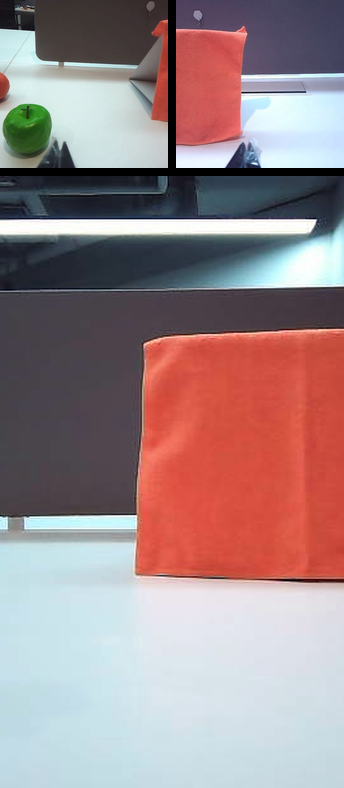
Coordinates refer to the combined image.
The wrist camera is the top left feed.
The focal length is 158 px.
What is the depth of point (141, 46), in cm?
65.1
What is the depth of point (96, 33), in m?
0.60
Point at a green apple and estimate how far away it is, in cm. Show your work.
Position in the image: (26, 128)
Endpoints: (2, 129), (51, 129)
Size in the image = 51 - 2 = 49 px
Physical size ≈ 7.6 cm
Depth = focal length * physical size / size in the image = 158 * 7.6 / 49 = 24.5 cm
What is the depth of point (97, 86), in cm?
52.7
